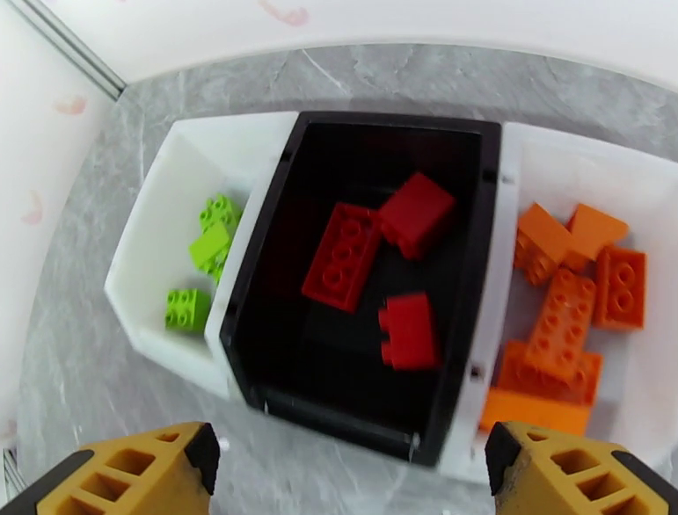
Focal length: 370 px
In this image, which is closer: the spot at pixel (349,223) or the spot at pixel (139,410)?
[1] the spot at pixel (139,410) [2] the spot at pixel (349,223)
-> 2
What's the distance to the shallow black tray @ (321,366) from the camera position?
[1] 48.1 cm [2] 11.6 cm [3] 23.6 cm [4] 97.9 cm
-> 3
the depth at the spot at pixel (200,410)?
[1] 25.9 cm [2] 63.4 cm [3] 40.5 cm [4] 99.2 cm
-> 1
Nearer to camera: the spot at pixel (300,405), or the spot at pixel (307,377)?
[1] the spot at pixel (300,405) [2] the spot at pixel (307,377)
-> 1
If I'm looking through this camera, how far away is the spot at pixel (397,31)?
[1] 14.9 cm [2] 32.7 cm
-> 2
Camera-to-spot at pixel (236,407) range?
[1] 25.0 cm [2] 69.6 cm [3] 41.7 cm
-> 1
